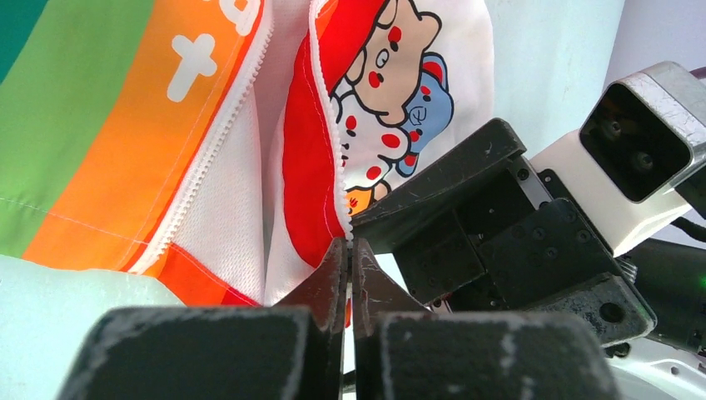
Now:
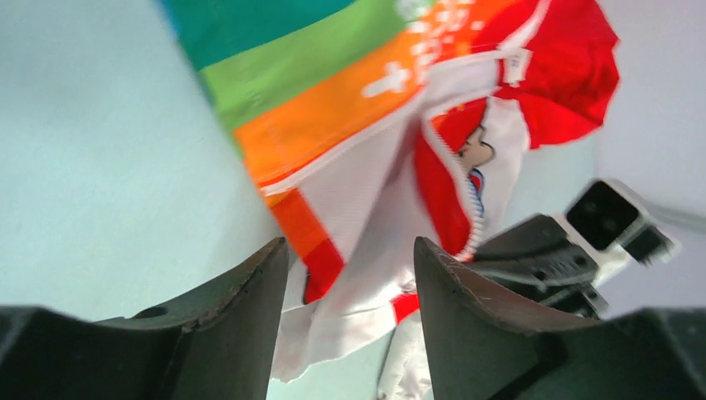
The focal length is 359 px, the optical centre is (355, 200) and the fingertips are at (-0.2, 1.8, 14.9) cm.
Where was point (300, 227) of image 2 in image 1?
[195, 285]
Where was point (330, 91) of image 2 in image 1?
[126, 123]
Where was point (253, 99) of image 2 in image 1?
[21, 206]
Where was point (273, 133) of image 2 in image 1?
[86, 219]
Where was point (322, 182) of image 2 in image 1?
[197, 225]
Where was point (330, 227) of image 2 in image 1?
[225, 275]
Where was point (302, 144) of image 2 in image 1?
[139, 203]
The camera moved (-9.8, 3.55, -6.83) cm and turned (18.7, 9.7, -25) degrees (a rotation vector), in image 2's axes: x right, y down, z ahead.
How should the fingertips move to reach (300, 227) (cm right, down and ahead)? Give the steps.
Same point in image 1: (195, 285)
Lens distortion: small
Without the rotation = (195, 285) rotated by (-18.7, -9.7, 25) degrees = (37, 324)
Shift in x = 37 - 300 = -263 px
Pixels from centre = 37 - 355 = -318 px
Depth = (focal length * move right - pixels from centre * move ahead) / shift = (359 * (-9.8) - (-318) * (-6.83)) / (-263) = (-3518.2 - 2171.94) / (-263) = -5690.14 / (-263) = 21.6 cm
Right of the camera = (x - centre x) * depth / focal length = (300 - 355) * 21.6 / 359 = -3.3 cm
Down from the camera = (y - centre y) * depth / focal length = (227 - 200) * 21.6 / 359 = 1.6 cm
From the fingertips = (right, down, depth) - fingertips = (-3.3, 1.6, 21.6) - (-0.2, 1.8, 14.9) = (-3.1, -0.2, 6.7) cm
Between the fingers? no
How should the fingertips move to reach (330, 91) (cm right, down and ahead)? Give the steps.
Same point in image 1: (126, 123)
Lens distortion: small
Without the rotation = (126, 123) rotated by (-18.7, -9.7, 25) degrees = (84, 128)
Shift in x = 84 - 330 = -246 px
Pixels from centre = 84 - 355 = -271 px
Depth = (focal length * move right - pixels from centre * move ahead) / shift = (359 * (-9.8) - (-271) * (-6.83)) / (-246) = (-3518.2 - 1850.93) / (-246) = -5369.13 / (-246) = 21.8 cm
Right of the camera = (x - centre x) * depth / focal length = (330 - 355) * 21.8 / 359 = -1.5 cm
Down from the camera = (y - centre y) * depth / focal length = (91 - 200) * 21.8 / 359 = -6.6 cm
From the fingertips = (right, down, depth) - fingertips = (-1.5, -6.6, 21.8) - (-0.2, 1.8, 14.9) = (-1.3, -8.4, 6.9) cm
Between the fingers? no
